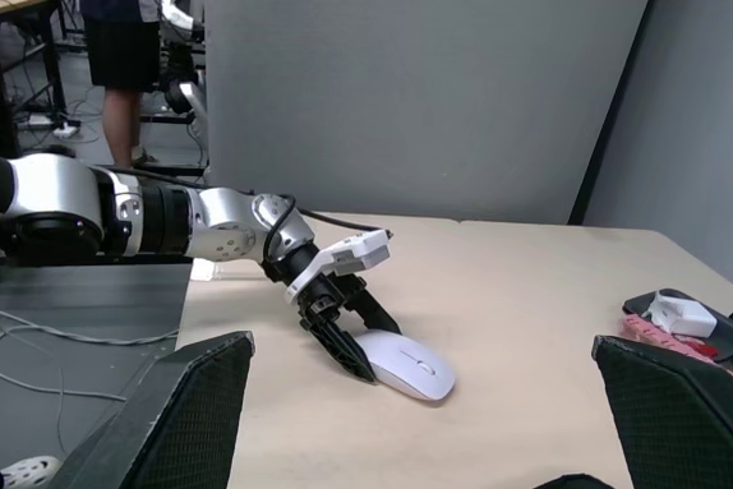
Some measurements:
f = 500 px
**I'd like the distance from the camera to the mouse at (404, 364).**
45.6 centimetres

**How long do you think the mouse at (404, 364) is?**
9.9 centimetres

